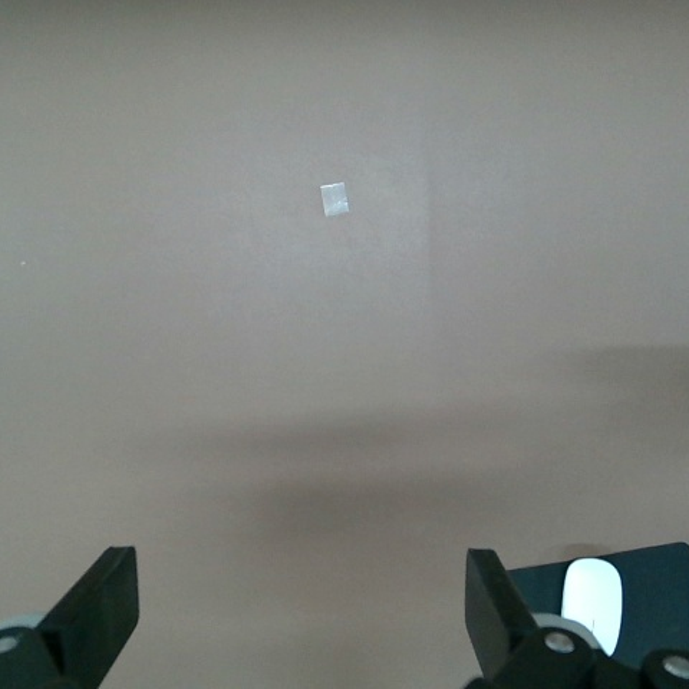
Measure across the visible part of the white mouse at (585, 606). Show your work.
Actual size ≈ 6.0 cm
Opposite edges: (561, 606), (622, 606)
Size in the image = 622 - 561 = 61 px
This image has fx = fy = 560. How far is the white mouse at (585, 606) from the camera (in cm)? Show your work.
Distance from the camera = focal length × actual size / size in the image = 560 × 6.0 / 61 = 55.1 cm
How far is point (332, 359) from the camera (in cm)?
56.8
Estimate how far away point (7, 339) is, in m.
0.58
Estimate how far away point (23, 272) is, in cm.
57.1
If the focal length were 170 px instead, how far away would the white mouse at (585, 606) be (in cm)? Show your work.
Distance from the camera = focal length × actual size / size in the image = 170 × 6.0 / 61 = 16.7 cm
